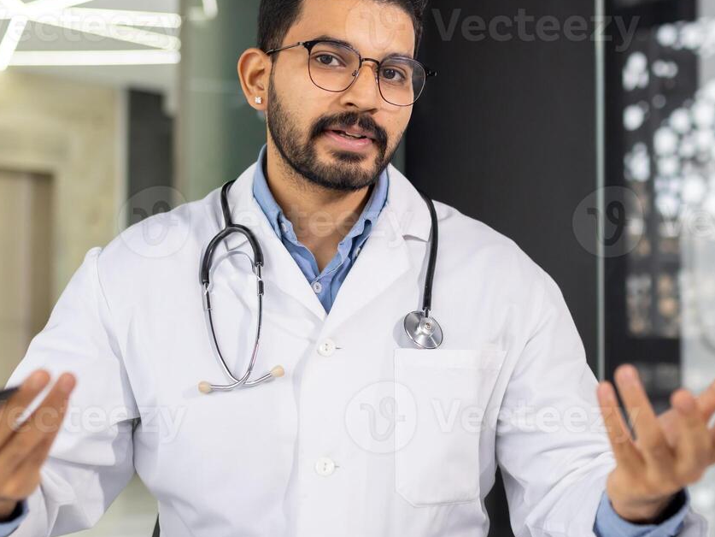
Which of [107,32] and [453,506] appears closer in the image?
[453,506]

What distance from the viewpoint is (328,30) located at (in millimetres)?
1739

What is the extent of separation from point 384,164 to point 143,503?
104 cm

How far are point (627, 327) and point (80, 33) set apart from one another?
1708 millimetres

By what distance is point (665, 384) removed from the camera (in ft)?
8.79

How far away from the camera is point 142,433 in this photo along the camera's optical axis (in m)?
1.60

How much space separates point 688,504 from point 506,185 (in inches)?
68.6

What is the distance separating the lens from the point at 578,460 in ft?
4.83

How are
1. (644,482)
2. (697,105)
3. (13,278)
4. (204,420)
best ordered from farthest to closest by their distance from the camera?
(13,278) > (697,105) > (204,420) > (644,482)

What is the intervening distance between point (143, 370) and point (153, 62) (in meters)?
1.49

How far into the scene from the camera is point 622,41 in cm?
274

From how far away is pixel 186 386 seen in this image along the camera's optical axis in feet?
5.10

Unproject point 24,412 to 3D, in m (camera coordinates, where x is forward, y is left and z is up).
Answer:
(1.14, 0.37, -0.16)

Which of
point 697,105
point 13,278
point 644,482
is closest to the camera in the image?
point 644,482

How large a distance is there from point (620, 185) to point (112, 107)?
61.5 inches

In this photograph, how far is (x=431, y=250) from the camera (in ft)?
5.43

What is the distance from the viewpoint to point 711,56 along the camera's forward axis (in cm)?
263

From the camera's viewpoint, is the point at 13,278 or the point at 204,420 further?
the point at 13,278

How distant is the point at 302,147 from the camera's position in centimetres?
173

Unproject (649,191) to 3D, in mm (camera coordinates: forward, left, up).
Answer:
(2698, -812, 215)

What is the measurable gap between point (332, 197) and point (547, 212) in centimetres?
120

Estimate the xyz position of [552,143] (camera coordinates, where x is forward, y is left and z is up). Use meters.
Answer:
(2.81, -0.56, 0.36)

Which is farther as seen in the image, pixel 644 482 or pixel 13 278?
pixel 13 278
